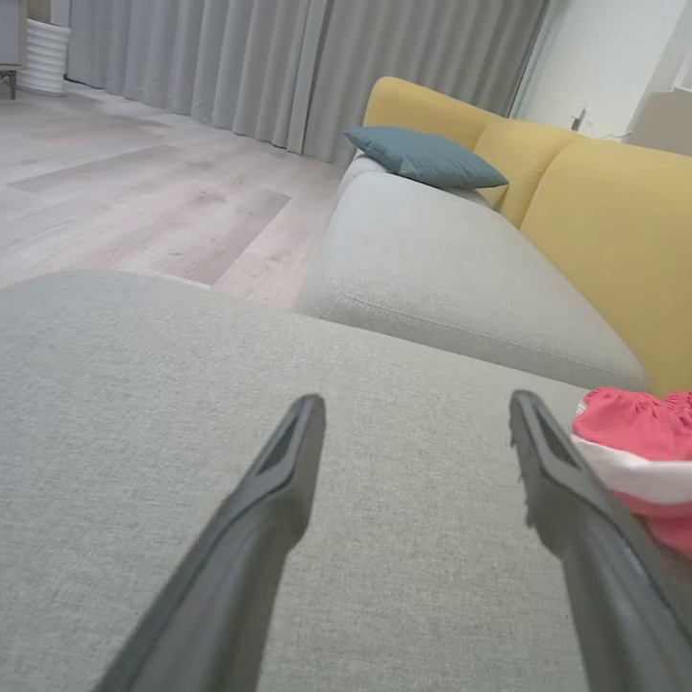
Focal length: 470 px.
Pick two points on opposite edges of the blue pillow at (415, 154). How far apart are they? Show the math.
True size ~ 65.7 cm
Opposite edges: (344, 132), (507, 182)
Size in pixels = sqrt((507 - 344)**2 + (182 - 132)**2) = 170 px
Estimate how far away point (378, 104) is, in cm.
264.8
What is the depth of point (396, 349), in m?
0.460
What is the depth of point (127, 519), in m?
0.216
